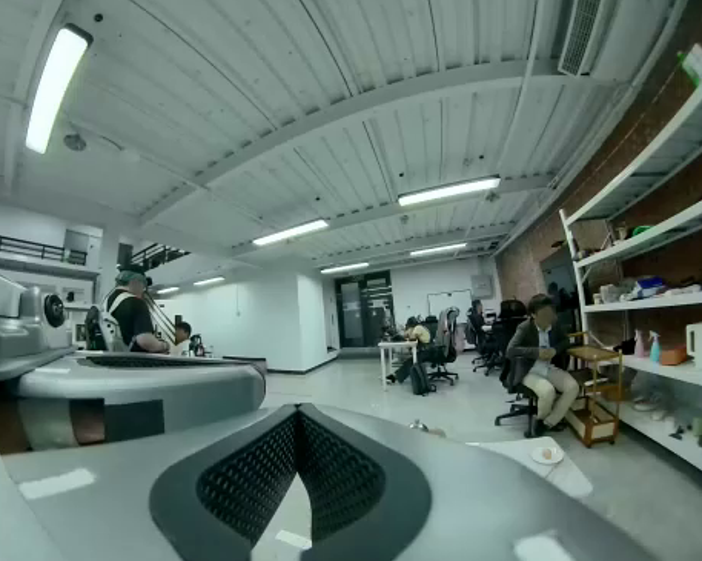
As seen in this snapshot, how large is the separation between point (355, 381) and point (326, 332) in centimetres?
211.2

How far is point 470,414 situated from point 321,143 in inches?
127.90

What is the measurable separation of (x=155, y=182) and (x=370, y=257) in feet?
15.082

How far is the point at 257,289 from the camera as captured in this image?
5.428m

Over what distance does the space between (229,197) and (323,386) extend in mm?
3408

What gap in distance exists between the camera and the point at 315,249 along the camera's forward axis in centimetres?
540.7

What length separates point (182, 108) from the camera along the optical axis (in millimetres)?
1314

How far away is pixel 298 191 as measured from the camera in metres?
2.941

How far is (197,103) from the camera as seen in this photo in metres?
1.336

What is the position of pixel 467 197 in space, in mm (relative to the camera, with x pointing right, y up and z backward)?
(1703, 1184, -3233)

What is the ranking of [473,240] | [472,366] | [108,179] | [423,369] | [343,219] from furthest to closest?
[473,240] → [472,366] → [343,219] → [423,369] → [108,179]

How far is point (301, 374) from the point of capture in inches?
193.35

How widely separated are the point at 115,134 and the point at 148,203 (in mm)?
1331

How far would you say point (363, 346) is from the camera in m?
5.887

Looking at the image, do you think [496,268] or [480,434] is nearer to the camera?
[480,434]

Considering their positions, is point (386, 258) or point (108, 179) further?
point (386, 258)

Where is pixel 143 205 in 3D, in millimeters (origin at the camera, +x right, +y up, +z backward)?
(-2741, 1094, -2316)

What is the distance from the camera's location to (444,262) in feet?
19.328

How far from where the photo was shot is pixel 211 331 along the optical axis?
5.576 m

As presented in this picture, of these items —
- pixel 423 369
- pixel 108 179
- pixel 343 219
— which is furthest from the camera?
pixel 343 219

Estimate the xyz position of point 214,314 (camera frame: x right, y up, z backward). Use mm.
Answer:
(-3731, -920, -5627)

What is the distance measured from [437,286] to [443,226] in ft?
5.256

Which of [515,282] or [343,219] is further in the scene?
[515,282]
